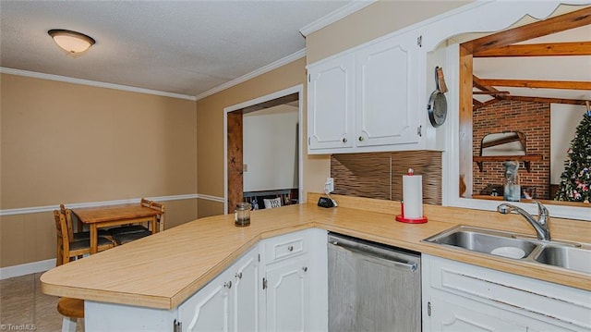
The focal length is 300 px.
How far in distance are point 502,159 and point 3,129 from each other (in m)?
5.42

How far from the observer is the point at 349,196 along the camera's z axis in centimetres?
246

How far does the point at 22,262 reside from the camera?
11.5ft

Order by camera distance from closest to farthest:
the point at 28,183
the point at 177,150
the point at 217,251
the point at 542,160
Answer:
the point at 217,251, the point at 542,160, the point at 28,183, the point at 177,150

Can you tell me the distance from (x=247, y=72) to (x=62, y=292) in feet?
10.2

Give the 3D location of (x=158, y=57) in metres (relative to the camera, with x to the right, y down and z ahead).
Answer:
(-1.44, -1.14, 3.12)

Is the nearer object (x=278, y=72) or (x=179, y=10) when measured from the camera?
(x=179, y=10)

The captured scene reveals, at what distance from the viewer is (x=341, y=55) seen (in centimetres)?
221

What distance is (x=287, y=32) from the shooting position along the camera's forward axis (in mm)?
2557

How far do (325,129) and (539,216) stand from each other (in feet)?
4.59

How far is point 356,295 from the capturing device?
1717 mm

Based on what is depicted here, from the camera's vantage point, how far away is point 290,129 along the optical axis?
17.1 feet

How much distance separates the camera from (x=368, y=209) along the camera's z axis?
2.30 metres

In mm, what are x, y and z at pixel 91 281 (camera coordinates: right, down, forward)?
(-714, 405, 1042)

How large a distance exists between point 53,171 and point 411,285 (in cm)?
428

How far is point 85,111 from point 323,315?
13.0 feet

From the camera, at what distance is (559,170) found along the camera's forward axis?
8.59ft

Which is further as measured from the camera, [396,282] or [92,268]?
[396,282]

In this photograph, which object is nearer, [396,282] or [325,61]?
[396,282]

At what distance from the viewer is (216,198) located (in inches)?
174

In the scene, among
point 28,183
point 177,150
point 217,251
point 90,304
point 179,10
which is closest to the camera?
point 90,304

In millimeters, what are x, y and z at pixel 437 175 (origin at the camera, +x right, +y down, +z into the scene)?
(928, 60, 1944)

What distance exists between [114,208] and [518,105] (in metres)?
4.88
